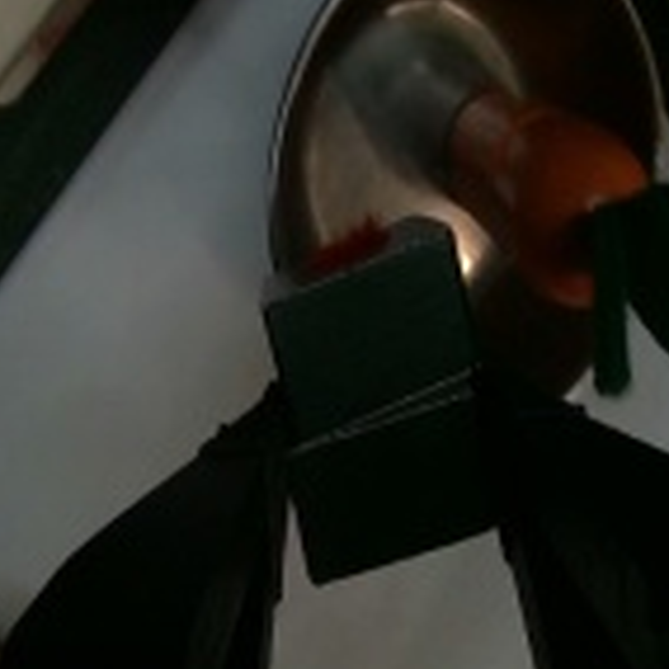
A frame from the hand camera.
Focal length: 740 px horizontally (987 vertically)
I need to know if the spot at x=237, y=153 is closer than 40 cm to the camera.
Yes.
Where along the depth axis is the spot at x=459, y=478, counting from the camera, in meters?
Looks like 0.134 m.
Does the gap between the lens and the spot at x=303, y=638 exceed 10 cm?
Yes.
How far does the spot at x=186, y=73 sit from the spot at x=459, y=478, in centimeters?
roughly 14.3 cm
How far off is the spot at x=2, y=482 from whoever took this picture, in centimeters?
Depth: 25.1 cm.
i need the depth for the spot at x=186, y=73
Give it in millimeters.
Maybe 230 mm.
